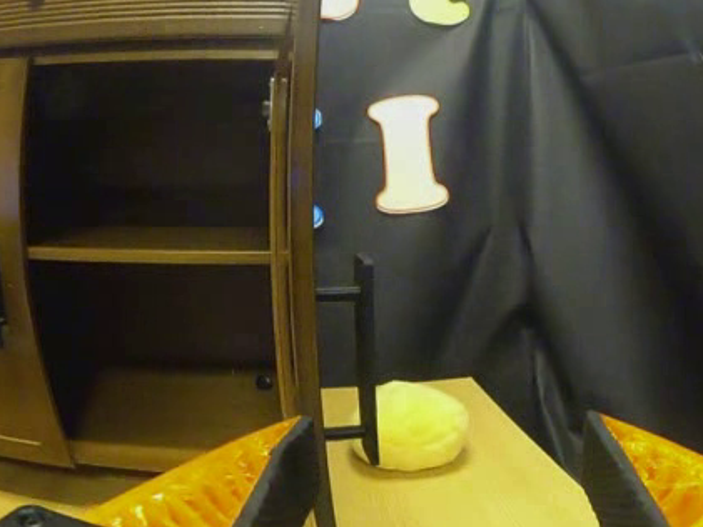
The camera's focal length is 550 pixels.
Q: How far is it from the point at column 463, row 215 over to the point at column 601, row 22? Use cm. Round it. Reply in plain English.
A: They're about 66cm apart.
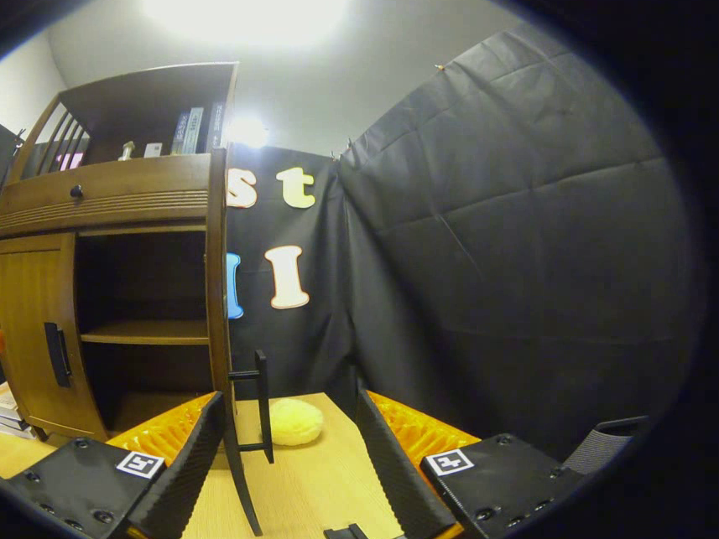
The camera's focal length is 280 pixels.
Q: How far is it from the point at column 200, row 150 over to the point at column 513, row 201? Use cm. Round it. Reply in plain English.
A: They're about 78cm apart.
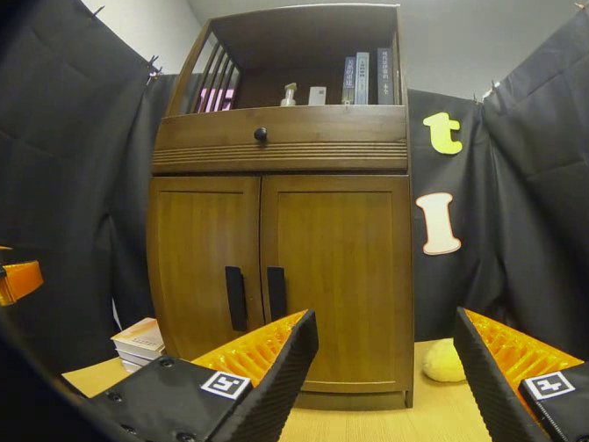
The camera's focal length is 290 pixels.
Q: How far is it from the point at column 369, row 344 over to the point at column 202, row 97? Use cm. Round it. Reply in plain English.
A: They're about 81cm apart.
